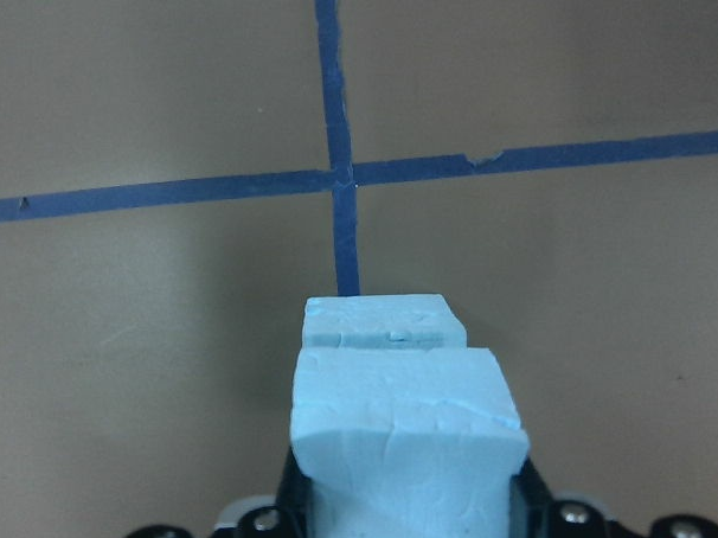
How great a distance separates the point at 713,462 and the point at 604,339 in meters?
0.088

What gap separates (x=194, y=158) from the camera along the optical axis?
237 mm

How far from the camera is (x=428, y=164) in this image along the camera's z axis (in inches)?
9.44

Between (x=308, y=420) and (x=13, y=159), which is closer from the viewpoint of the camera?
(x=308, y=420)

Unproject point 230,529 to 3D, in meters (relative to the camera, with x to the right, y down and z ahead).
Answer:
(-0.026, 0.053, 0.111)

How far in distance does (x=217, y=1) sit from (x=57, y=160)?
96 millimetres

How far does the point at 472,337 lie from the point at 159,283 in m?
0.145

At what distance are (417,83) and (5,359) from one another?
0.735 ft

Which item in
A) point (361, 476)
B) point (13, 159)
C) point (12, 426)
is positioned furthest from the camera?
point (12, 426)

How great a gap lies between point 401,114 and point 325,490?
0.524ft

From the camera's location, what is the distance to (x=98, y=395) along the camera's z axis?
0.257 meters

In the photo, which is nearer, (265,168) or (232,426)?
(265,168)

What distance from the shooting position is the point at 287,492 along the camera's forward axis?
12.4 centimetres

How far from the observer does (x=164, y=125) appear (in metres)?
0.234

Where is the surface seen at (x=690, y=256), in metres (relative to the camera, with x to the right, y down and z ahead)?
(0.151, -0.006, 0.250)

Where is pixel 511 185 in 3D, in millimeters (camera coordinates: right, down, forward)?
(67, -37, 242)

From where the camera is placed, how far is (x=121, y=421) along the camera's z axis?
0.260 metres

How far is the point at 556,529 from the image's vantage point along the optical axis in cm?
10.6

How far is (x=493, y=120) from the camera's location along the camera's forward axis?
0.237 metres

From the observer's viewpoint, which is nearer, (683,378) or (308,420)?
(308,420)

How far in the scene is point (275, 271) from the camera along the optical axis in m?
0.247

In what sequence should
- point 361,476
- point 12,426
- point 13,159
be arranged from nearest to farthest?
point 361,476 < point 13,159 < point 12,426

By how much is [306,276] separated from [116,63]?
12.0 cm
